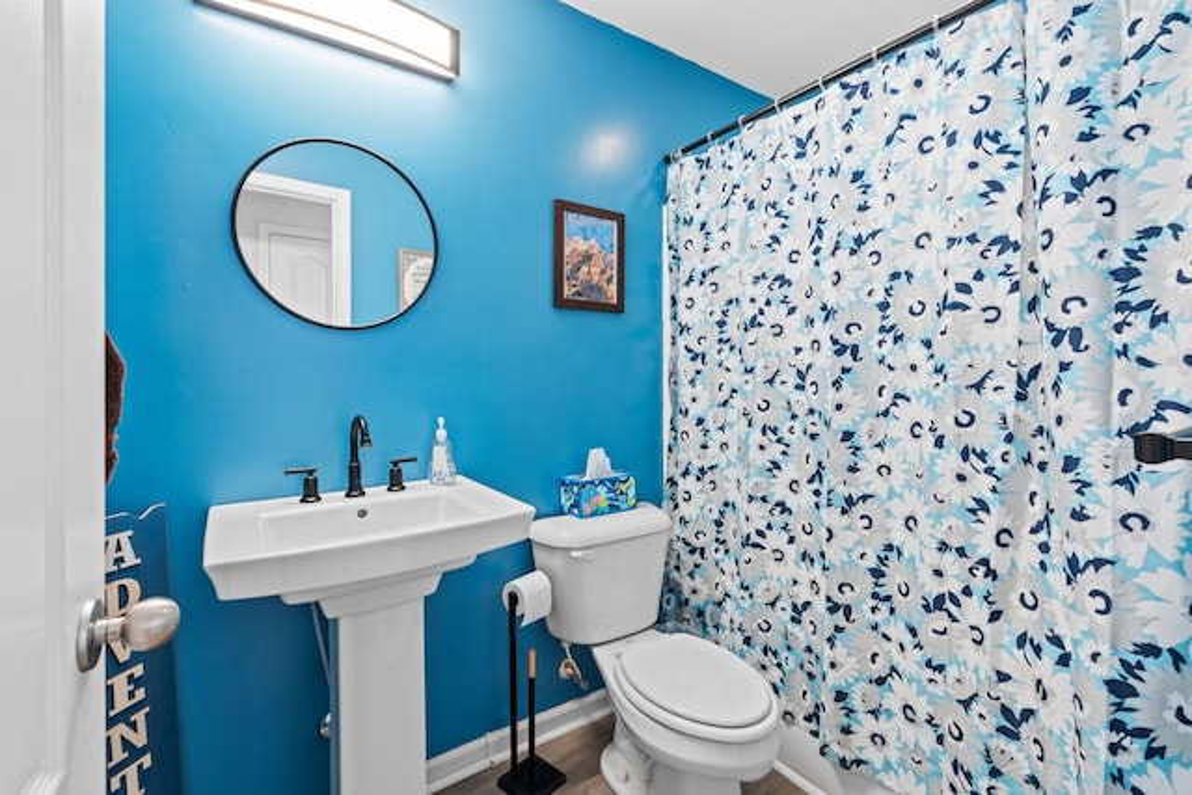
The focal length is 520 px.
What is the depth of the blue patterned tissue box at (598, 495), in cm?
178.7
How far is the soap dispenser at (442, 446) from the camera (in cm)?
152.8
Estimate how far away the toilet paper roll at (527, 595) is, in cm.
151.4
